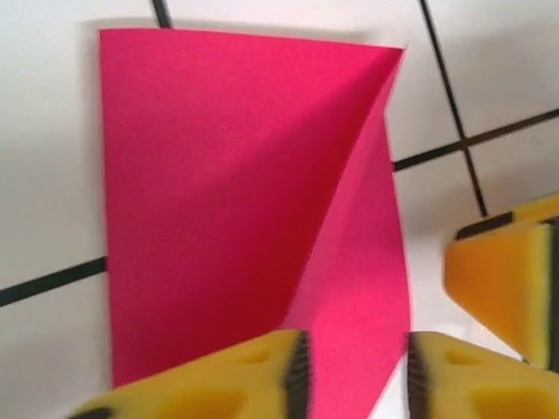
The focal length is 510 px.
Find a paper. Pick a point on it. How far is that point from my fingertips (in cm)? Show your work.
Where the fingertips would meet: pixel (358, 354), depth ≈ 9.4 cm
Paper: pixel (254, 217), depth ≈ 15.2 cm
Ahead = object depth - fingertip depth = 15.2 - 9.4 = 5.8 cm
Right of the fingertips ≈ -3.0 cm
Down from the fingertips ≈ -2.0 cm
Distance = √(ahead² + right² + down²) = √(5.8² + (-3.0)² + (-2.0)²) = 6.8 cm
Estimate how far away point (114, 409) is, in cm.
6.5
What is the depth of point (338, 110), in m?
0.171
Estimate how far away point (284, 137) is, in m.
0.160
